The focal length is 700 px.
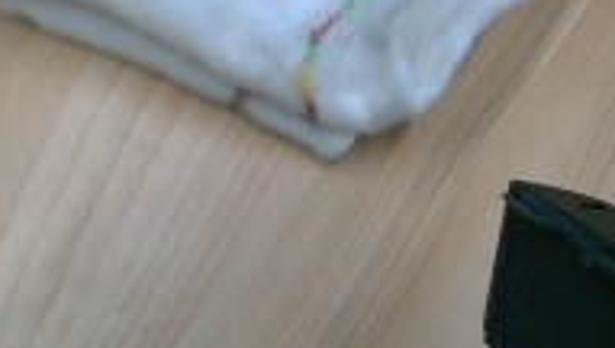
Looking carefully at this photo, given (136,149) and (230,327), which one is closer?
(230,327)

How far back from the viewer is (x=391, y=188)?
171mm

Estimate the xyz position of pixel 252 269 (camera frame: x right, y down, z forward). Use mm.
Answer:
(-13, 22, 162)

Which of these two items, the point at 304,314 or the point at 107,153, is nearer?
the point at 304,314

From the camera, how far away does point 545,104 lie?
7.12 inches

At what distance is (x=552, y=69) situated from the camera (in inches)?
7.31

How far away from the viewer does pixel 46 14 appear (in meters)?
0.19

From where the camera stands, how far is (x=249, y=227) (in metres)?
0.17

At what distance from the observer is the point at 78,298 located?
6.23 inches

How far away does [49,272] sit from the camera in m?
0.16

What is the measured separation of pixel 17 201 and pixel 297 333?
3.11 inches

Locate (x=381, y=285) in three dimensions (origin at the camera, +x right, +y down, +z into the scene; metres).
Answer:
(0.016, 0.025, 0.159)

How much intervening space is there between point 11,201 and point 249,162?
2.44 inches

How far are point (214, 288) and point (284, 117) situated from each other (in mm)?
45

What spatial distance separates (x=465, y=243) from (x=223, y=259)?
5.5 centimetres

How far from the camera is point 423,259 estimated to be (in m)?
0.16

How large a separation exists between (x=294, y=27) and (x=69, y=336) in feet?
0.29

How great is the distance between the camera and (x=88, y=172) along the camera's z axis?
17.4cm

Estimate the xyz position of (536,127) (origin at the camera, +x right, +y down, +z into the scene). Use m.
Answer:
(0.053, -0.010, 0.178)

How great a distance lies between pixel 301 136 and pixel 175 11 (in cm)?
4.3
